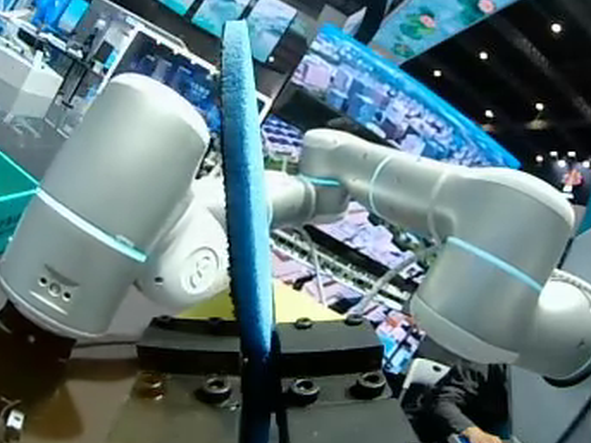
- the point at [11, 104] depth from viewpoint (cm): 342
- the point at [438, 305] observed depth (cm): 32
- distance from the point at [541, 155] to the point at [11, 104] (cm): 904
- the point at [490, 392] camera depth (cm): 113
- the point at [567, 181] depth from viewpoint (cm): 570
